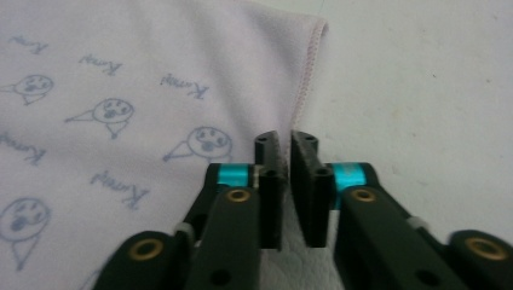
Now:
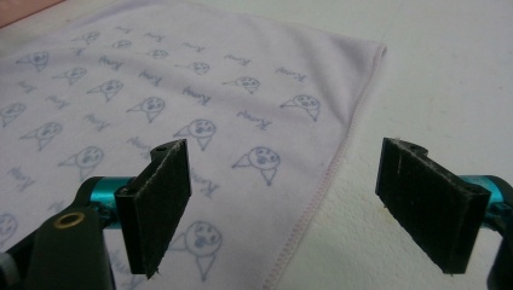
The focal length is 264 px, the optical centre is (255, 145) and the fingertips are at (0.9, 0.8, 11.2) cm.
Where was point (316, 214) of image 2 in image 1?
out of view
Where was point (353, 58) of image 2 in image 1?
[279, 47]
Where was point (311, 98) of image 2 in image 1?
[217, 132]
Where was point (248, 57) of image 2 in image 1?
[118, 58]
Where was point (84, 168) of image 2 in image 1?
out of view
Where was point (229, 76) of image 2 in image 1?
[84, 101]
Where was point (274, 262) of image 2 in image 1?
out of view
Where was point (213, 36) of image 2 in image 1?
[66, 22]
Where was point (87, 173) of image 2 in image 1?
out of view
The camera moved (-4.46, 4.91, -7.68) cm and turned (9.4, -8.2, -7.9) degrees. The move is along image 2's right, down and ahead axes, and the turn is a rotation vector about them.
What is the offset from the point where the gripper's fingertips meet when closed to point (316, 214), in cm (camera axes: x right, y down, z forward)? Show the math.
In image 1: out of view, so can't triangulate
Depth ≈ 14.4 cm
Right of the camera = (x − centre x) × depth / focal length = (316 − 255) × 14.4 / 264 = 3.3 cm
Down from the camera = (y − centre y) × depth / focal length = (214 − 145) × 14.4 / 264 = 3.8 cm
Offset = (right, down, depth) − fingertips = (3.3, 3.8, 14.4) − (0.9, 0.8, 11.2) = (2.4, 3.0, 3.2) cm
Is that point where the fingertips would close? no
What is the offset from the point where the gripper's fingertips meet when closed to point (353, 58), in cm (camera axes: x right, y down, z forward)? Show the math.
In image 1: (279, 47)
Lens distortion: small
Corrected for the turn = (279, 47) rotated by (-9.4, 8.2, 7.9) degrees = (326, 99)
Shift in y = 99 − 58 = 41 px
Pixels from centre = 99 − 145 = -46 px
Depth = (focal length × move down − pixels from centre × move ahead) / shift = (264 × 4.91 − (-46) × (-7.68)) / 41 = (1296.24 − 353.28) / 41 = 942.96 / 41 = 23.0 cm
Right of the camera ≈ 8.7 cm
Down from the camera ≈ -7.7 cm
Offset = (right, down, depth) − fingertips = (8.7, -7.7, 23.0) − (0.9, 0.8, 11.2) = (7.8, -8.5, 11.8) cm
Is that point where the fingertips would close? no
